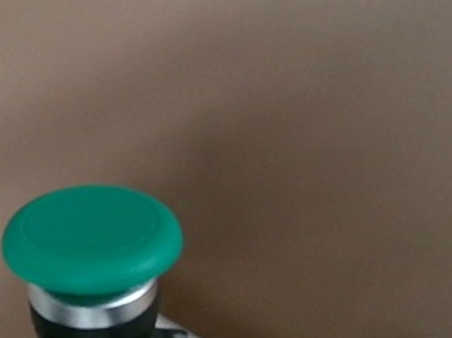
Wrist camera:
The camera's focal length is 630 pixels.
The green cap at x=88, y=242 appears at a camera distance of 13.0 centimeters.
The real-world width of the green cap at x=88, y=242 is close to 3.6 centimeters.
